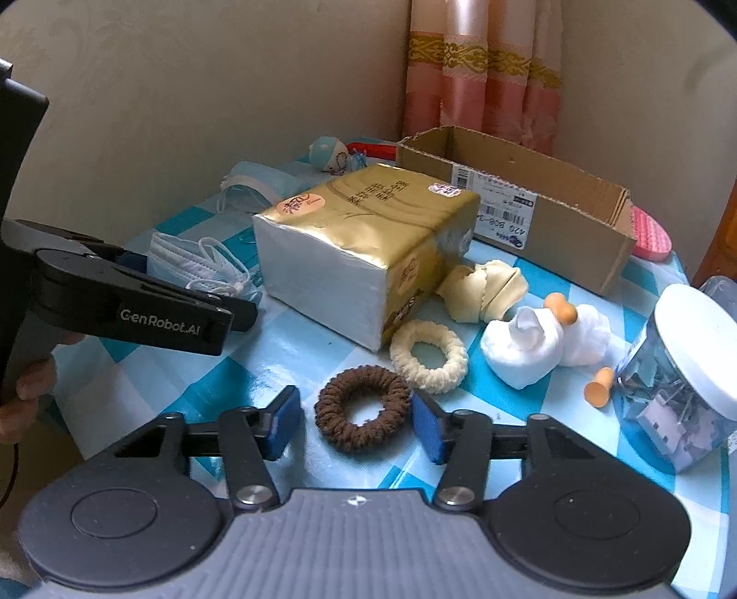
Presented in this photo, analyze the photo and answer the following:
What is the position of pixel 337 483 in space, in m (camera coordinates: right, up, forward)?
(-0.009, -0.073, 0.138)

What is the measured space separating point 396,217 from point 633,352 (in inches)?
6.60

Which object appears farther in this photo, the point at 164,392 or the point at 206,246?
the point at 206,246

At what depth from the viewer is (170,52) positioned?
22.6 cm

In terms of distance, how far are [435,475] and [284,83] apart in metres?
0.46

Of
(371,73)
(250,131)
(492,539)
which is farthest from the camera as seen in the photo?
(371,73)

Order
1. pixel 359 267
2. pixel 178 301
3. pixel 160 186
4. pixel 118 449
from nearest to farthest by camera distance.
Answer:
pixel 118 449 < pixel 178 301 < pixel 359 267 < pixel 160 186

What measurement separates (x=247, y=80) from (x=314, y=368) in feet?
1.17

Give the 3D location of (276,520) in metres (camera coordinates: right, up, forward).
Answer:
(-0.014, -0.034, 0.050)

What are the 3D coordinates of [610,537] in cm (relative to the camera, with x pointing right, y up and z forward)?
(4.2, -3.7, 3.6)

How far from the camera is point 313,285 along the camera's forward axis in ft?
0.63

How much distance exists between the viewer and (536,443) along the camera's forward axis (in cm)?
7.4

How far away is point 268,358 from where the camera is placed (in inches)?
7.48

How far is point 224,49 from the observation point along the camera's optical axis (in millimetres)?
273

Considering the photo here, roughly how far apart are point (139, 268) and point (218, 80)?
0.25 m

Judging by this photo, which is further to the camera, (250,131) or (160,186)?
(250,131)

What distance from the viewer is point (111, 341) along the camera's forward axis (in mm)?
191

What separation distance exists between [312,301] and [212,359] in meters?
0.07

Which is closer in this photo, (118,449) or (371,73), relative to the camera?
(118,449)

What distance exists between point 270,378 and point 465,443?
0.12 metres

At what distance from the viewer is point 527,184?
341 mm

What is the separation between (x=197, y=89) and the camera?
0.915 ft

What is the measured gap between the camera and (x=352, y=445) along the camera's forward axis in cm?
14.0
